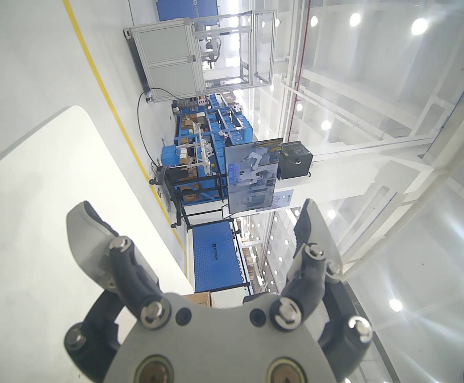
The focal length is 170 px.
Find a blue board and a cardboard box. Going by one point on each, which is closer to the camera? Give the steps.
Blue board: at (215, 258), depth ≈ 367.4 cm
Cardboard box: at (200, 298), depth ≈ 38.1 cm
Depths: 38.1 < 367.4
Answer: cardboard box
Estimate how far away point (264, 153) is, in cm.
259.9
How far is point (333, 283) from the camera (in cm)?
7.6
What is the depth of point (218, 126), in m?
4.346
